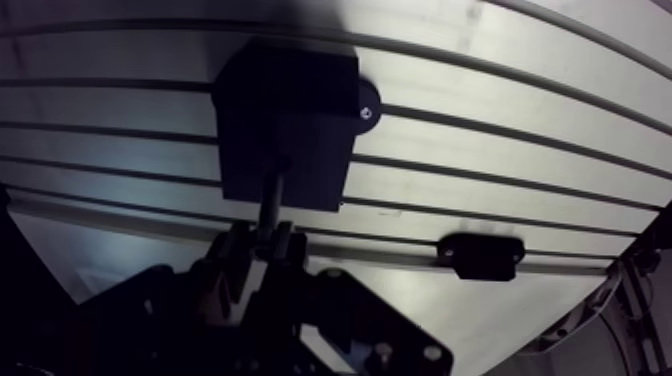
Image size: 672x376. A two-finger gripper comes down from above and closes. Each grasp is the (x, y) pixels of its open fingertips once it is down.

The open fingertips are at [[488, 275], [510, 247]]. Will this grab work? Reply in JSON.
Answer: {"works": true}

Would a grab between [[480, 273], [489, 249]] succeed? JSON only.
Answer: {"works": true}

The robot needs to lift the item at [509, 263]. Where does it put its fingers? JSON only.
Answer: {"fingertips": [[445, 269], [520, 261]]}

